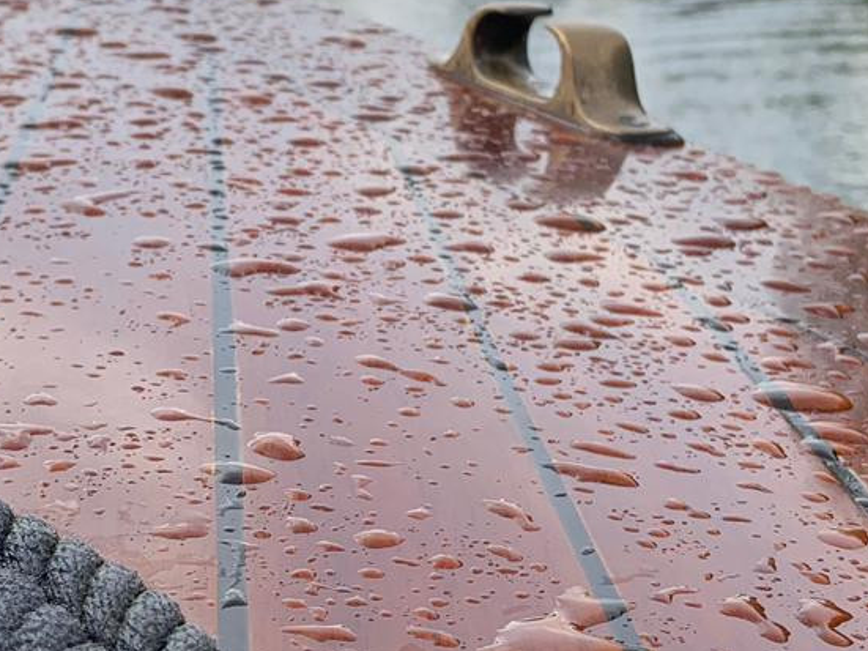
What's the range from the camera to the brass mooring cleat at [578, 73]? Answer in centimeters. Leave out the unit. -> 100.1
